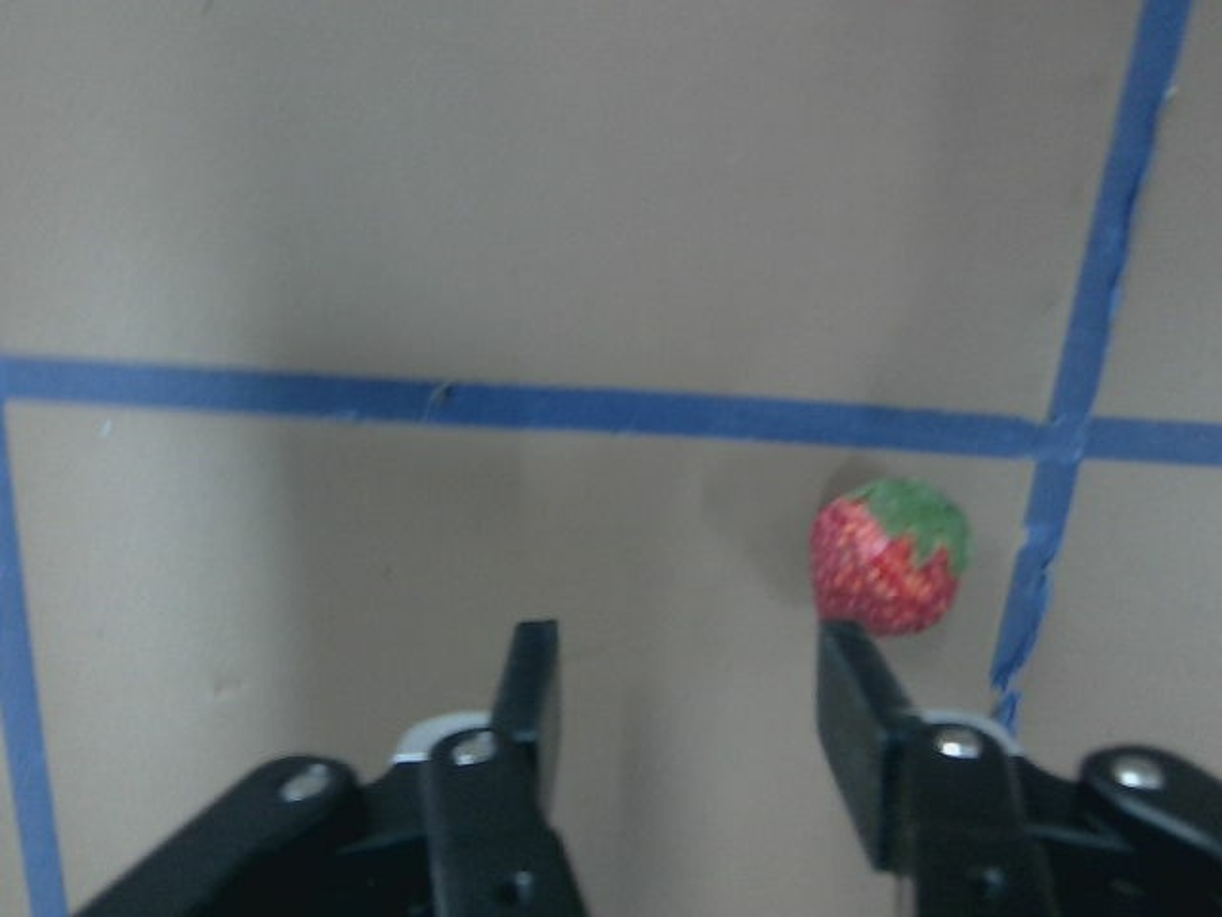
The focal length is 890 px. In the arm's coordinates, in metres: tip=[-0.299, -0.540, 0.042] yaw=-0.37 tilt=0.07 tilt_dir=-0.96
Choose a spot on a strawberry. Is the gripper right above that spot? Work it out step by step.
Strawberry: at (888, 543)
Going straight down, the gripper lands at: (668, 573)
Offset right in the picture ≈ 0.044 m
Offset up in the picture ≈ 0.014 m
Picture right, in the arm's axes = (cos(yaw), sin(yaw)) = (cos(-0.37), sin(-0.37)) = (0.932, -0.362)
Picture up, in the arm's axes = (-sin(yaw), cos(yaw)) = (0.362, 0.932)
Move = offset right · picture right + offset up · picture up = 0.044 · (0.932, -0.362) + 0.014 · (0.362, 0.932) = (0.046, -0.003) m
Target = tip + move = (-0.299, -0.540) + (0.046, -0.003) = (-0.253, -0.543) m
Distance to move = √(0.046² + (-0.003)²) = 0.046 m
Lined up (within 0.02 m)? 0.046 ≥ 0.02, so no
